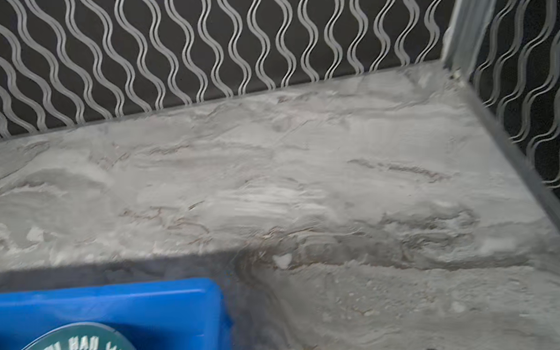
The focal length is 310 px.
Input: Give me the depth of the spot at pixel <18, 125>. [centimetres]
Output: 61.2 centimetres.
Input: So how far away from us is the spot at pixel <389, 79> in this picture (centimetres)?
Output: 54.1 centimetres.
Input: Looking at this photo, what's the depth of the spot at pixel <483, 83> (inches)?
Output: 21.5 inches.
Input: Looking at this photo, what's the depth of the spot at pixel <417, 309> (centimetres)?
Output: 30.9 centimetres.
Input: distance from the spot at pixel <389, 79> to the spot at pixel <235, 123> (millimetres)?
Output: 266 millimetres.
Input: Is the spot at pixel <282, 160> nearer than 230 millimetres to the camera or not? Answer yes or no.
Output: No.
